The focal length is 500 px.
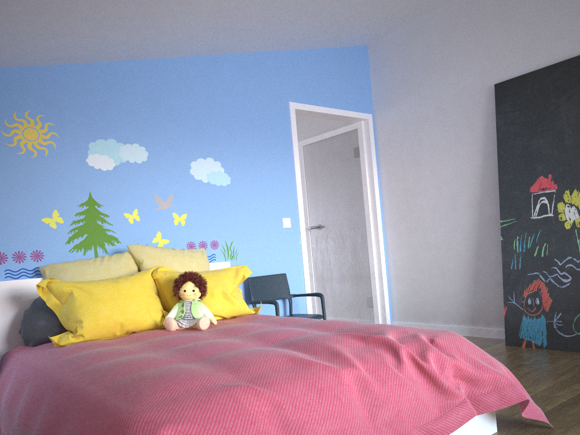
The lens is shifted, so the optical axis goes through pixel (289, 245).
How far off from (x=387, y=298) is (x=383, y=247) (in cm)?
49

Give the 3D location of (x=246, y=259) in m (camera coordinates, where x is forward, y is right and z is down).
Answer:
(3.94, -0.34, 0.11)

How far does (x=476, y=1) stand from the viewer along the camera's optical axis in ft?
13.3

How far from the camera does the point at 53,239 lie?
122 inches

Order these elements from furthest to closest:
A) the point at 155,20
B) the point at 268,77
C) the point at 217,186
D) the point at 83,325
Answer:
the point at 268,77
the point at 217,186
the point at 155,20
the point at 83,325

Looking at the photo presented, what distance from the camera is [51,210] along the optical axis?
3.09 meters

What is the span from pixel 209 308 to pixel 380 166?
8.89ft

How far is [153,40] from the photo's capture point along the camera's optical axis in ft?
10.5

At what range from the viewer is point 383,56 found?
484 centimetres

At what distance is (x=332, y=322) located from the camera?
245cm

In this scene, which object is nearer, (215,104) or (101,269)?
(101,269)

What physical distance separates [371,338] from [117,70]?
260 centimetres

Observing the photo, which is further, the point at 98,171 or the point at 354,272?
the point at 354,272

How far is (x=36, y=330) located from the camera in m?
2.65

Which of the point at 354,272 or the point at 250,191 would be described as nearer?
the point at 250,191

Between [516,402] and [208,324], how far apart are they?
59.0 inches

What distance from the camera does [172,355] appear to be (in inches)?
77.5

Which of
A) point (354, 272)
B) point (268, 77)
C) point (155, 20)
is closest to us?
point (155, 20)

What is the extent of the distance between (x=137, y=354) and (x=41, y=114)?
72.8 inches

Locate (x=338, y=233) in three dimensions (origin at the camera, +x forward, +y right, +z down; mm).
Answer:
(5259, 508, -126)

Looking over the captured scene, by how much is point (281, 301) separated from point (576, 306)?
2135 mm

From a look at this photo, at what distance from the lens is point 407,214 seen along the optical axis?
4708 millimetres

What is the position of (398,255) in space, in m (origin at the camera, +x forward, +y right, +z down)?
(4.82, 1.04, 0.10)
